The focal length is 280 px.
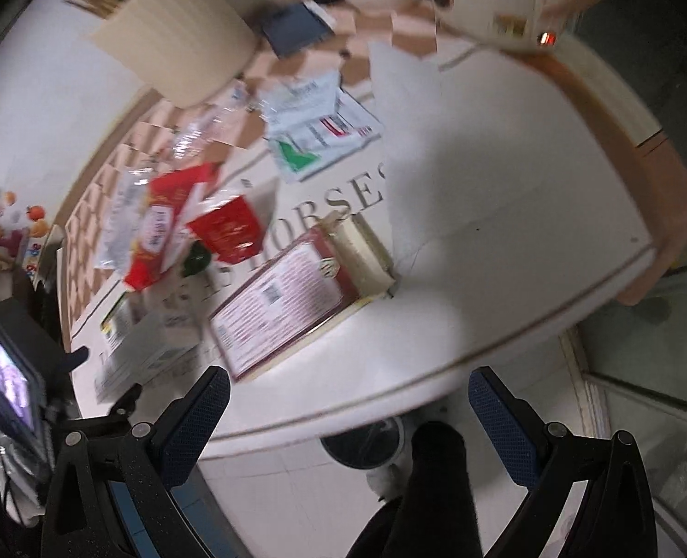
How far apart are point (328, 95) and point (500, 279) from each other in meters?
0.181

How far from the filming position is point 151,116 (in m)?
0.297

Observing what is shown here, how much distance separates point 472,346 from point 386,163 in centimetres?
11.9

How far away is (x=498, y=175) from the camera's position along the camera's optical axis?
0.465 feet

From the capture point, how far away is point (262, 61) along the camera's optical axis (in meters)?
0.229

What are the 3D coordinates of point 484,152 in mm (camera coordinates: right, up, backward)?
(86, 78, -146)

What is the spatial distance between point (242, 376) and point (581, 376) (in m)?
1.057

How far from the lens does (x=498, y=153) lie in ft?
0.468

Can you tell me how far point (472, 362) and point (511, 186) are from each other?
104mm

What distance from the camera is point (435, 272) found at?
0.148 m

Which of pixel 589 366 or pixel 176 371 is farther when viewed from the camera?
pixel 589 366

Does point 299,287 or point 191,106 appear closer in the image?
point 299,287

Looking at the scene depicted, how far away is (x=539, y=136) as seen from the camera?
134mm

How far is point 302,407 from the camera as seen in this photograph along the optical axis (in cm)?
16.3

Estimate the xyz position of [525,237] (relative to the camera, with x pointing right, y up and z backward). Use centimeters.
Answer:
(10.1, 2.4, -13.4)

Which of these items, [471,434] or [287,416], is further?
[471,434]

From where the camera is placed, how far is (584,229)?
12.1 centimetres

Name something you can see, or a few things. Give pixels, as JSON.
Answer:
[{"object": "tall cream utensil holder", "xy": [176, 52]}]
